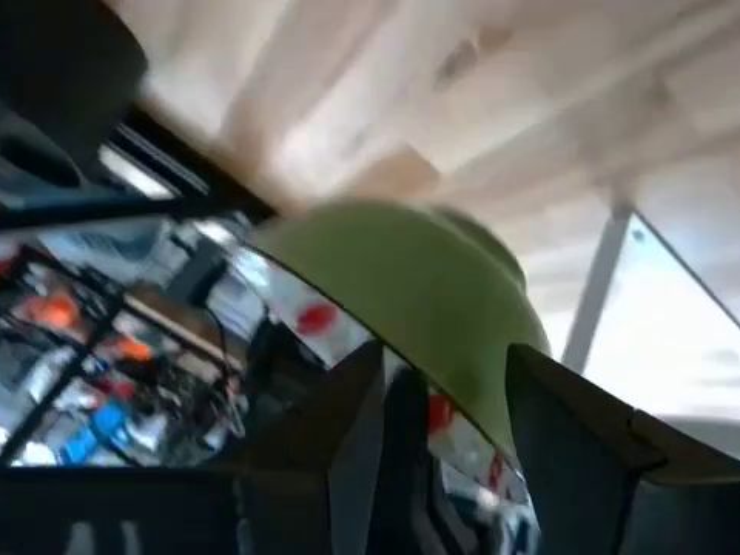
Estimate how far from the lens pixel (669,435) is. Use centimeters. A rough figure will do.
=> Approximately 6 cm.
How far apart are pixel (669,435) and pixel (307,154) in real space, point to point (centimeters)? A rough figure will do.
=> Approximately 35 cm.
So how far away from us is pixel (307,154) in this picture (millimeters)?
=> Approximately 384 mm.
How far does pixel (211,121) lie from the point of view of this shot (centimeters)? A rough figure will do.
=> Approximately 41 cm.
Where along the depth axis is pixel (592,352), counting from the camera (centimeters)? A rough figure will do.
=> Approximately 23 cm.
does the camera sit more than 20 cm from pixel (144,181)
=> Yes.
